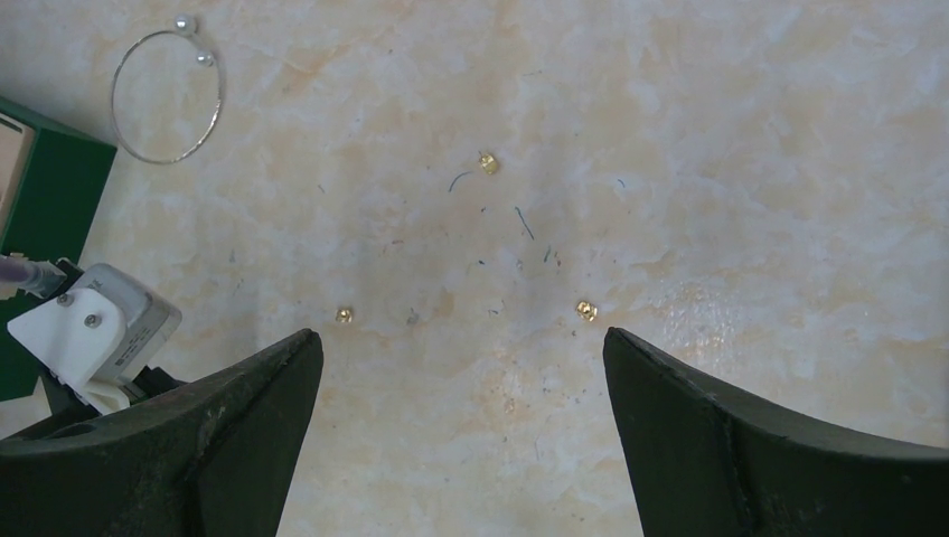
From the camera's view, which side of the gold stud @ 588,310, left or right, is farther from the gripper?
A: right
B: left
A
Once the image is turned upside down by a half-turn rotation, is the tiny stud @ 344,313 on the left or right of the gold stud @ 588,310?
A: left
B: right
B
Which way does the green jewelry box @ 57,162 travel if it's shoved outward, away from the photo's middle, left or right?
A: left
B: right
A
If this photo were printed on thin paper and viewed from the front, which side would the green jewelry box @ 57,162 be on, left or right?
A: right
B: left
B
